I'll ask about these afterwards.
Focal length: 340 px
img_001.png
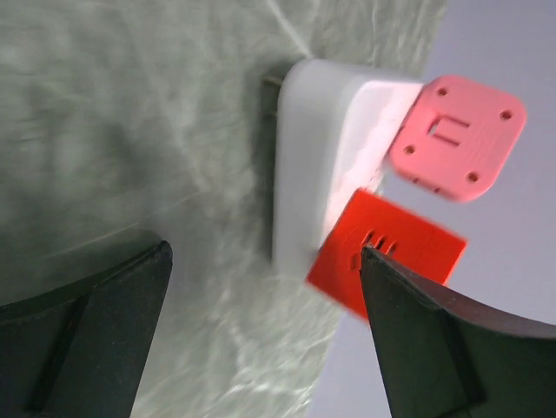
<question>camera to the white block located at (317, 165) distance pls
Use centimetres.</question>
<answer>14.6</answer>
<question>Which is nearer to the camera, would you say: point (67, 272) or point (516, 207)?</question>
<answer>point (67, 272)</answer>
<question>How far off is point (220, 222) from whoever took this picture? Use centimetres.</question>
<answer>17.1</answer>
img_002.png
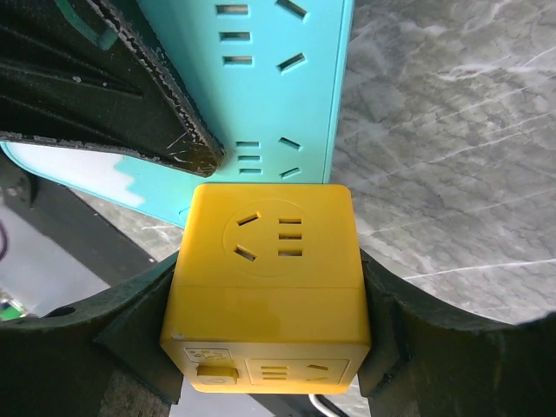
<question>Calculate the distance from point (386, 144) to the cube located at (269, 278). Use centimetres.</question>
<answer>11.1</answer>
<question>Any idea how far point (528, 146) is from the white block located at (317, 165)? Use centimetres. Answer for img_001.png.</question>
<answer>20.3</answer>
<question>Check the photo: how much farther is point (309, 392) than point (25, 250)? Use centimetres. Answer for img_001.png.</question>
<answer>28.1</answer>
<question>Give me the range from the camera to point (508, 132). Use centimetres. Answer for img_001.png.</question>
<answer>17.7</answer>
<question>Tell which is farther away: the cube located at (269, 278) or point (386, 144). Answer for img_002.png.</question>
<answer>point (386, 144)</answer>
